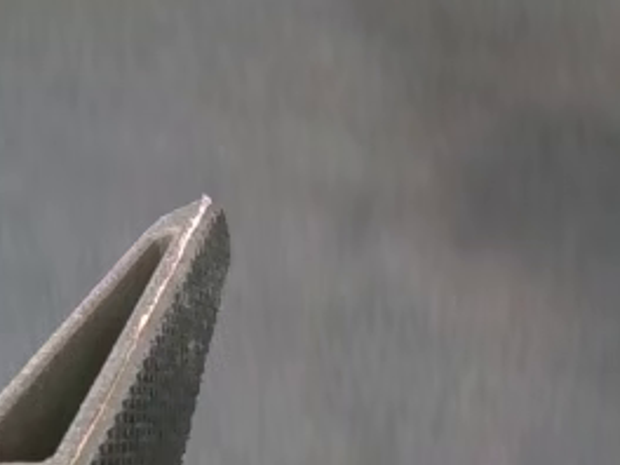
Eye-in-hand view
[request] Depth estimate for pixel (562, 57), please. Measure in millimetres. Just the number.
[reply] 225
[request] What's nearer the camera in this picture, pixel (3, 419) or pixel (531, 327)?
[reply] pixel (3, 419)
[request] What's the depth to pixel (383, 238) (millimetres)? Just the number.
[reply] 228
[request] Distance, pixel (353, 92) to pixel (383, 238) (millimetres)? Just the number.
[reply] 46
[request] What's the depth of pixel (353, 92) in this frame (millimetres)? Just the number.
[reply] 235
